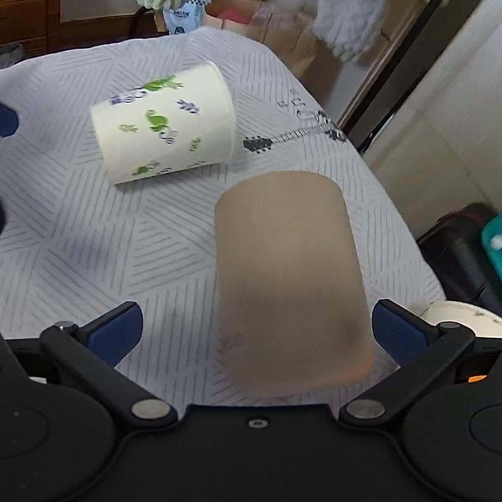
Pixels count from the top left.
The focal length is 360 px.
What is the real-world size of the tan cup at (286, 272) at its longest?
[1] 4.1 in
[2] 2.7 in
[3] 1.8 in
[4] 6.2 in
1
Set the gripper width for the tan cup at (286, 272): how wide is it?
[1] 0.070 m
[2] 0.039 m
1
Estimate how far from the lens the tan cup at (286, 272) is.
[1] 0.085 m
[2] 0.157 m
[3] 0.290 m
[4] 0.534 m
2
